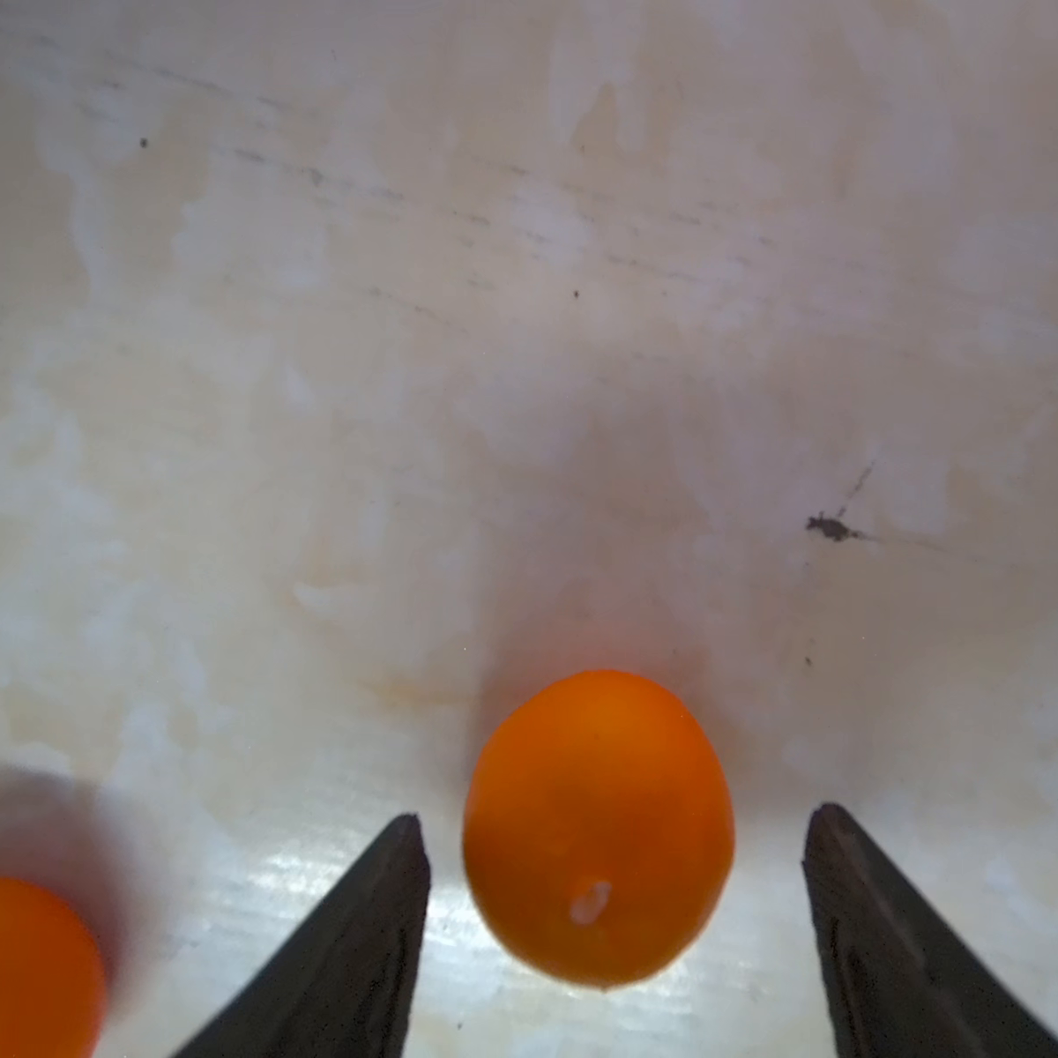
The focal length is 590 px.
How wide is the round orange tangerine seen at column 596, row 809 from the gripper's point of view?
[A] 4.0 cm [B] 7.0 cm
[A] 4.0 cm
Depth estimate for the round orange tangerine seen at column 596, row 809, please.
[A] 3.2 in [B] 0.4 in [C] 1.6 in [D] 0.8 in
[A] 3.2 in
